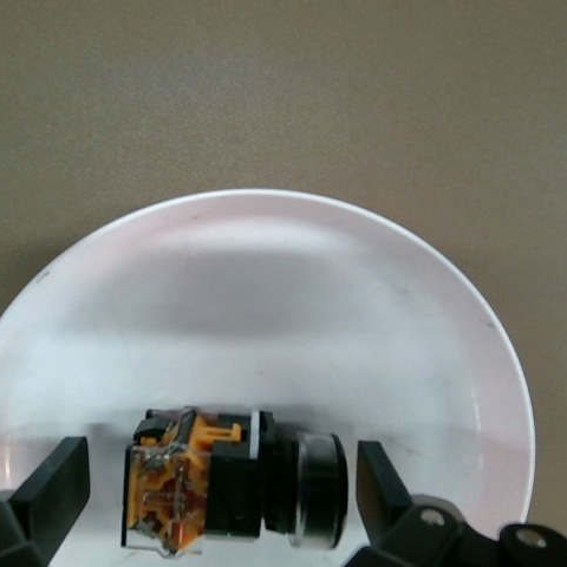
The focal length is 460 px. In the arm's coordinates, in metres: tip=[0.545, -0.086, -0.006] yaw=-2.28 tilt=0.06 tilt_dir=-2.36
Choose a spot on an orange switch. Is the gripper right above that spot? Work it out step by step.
Orange switch: pixel (230, 490)
Where the gripper would land: (226, 451)
Error right in the image ≈ 0.002 m
Error up in the image ≈ 0.003 m
Image right, in the arm's axes = (cos(yaw), sin(yaw)) = (cos(-2.28), sin(-2.28)) = (-0.651, -0.759)
Image up, in the arm's axes = (-sin(yaw), cos(yaw)) = (0.759, -0.651)
Move = error right × image right + error up × image up = 0.002 × (-0.651, -0.759) + 0.003 × (0.759, -0.651) = (0.001, -0.003) m
Goal = tip + move = (0.545, -0.086) + (0.001, -0.003) = (0.546, -0.089) m
Distance to move = √(0.001² + (-0.003)²) = 0.003 m
Lined up (within 0.02 m)? 0.003 < 0.02, so yes
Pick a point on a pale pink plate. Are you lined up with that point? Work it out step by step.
Pale pink plate: pixel (254, 307)
Where the gripper would land: (226, 451)
Error right in the image ≈ 0.010 m
Error up in the image ≈ 0.054 m
Image right, in the arm's axes = (cos(yaw), sin(yaw)) = (cos(-2.28), sin(-2.28)) = (-0.651, -0.759)
Image up, in the arm's axes = (-sin(yaw), cos(yaw)) = (0.759, -0.651)
Move = error right × image right + error up × image up = 0.010 × (-0.651, -0.759) + 0.054 × (0.759, -0.651) = (0.034, -0.043) m
Goal = tip + move = (0.545, -0.086) + (0.034, -0.043) = (0.579, -0.129) m
Distance to move = √(0.034² + (-0.043)²) = 0.055 m
Lined up (within 0.02 m)? 0.055 ≥ 0.02, so no
